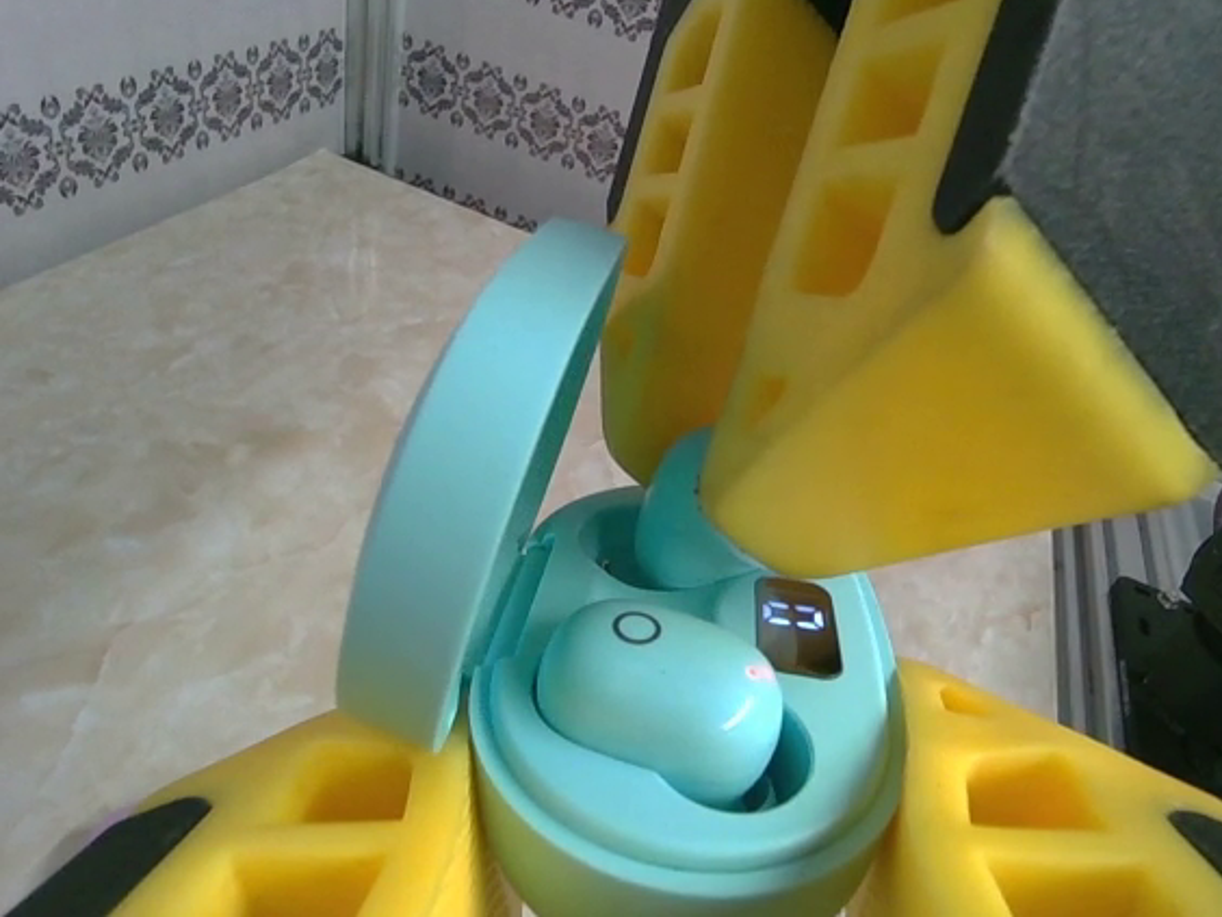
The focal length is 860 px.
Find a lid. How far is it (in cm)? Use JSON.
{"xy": [469, 471], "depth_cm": 6.7}
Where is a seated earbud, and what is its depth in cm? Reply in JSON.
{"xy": [653, 688], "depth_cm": 7.4}
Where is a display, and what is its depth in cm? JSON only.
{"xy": [796, 634], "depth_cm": 8.9}
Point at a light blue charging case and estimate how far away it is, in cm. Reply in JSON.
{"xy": [464, 592], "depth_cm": 6.7}
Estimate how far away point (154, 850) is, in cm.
6.1
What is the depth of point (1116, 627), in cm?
54.9
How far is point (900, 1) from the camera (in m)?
0.072
